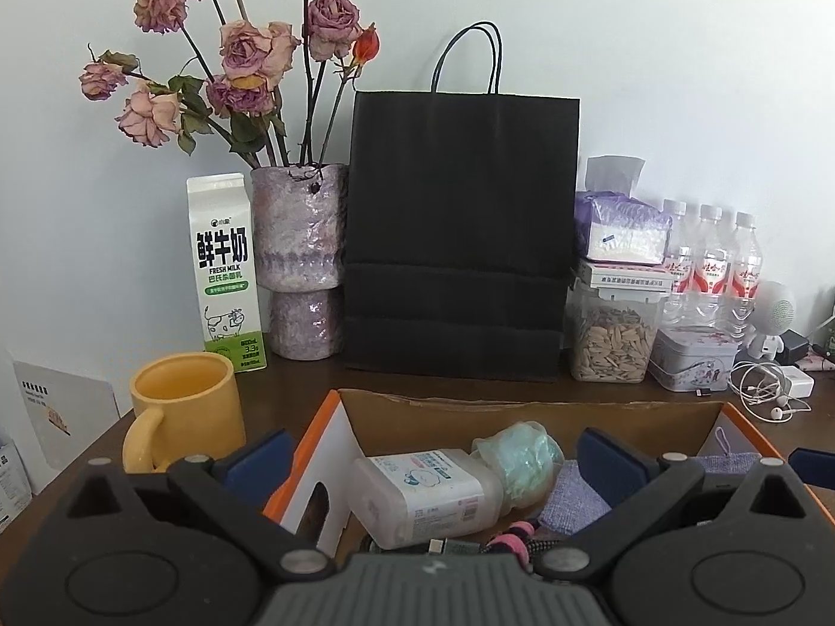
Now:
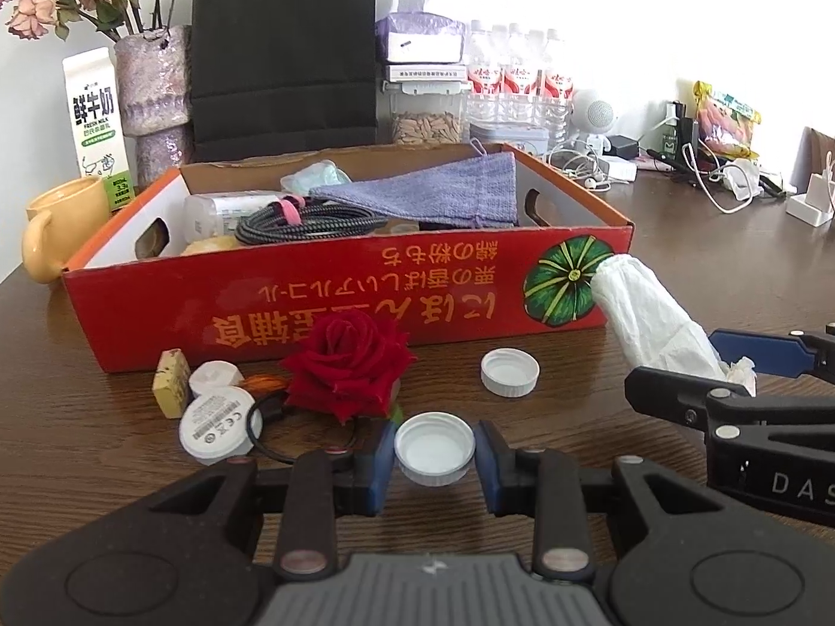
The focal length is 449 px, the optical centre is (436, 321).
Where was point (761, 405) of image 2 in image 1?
on the gripper
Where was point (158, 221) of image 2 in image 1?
[318, 487]
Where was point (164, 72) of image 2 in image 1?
[312, 222]
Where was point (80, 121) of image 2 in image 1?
[205, 263]
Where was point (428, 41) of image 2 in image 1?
[632, 237]
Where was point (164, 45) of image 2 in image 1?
[314, 188]
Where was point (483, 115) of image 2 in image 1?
[667, 315]
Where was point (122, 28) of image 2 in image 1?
[262, 154]
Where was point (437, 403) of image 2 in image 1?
out of view
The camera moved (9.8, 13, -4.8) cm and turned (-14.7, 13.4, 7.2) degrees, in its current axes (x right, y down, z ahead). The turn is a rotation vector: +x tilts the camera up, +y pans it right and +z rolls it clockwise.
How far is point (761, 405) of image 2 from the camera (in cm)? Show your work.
Same point in image 1: it moves with the camera, so can't triangulate
Estimated depth ≈ 10.4 cm
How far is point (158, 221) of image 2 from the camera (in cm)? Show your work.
Same point in image 1: (318, 487)
Lens distortion: too large to triangulate
Estimated depth ≈ 30.3 cm
